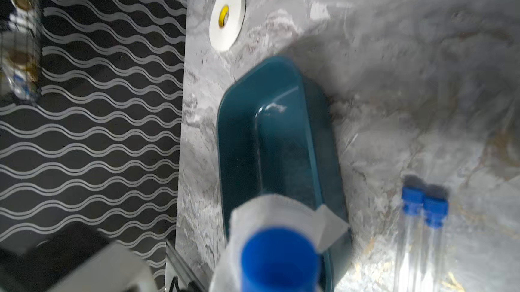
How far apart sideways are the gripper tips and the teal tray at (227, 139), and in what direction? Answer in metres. Left by 0.071 metres.
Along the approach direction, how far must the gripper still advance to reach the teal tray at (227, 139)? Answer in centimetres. 20.2 centimetres.
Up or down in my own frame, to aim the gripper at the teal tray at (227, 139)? Down.
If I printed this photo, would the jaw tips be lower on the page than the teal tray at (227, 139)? Yes.
